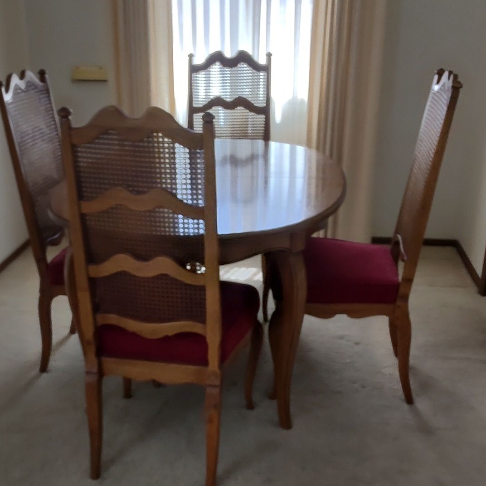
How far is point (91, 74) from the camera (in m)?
3.832
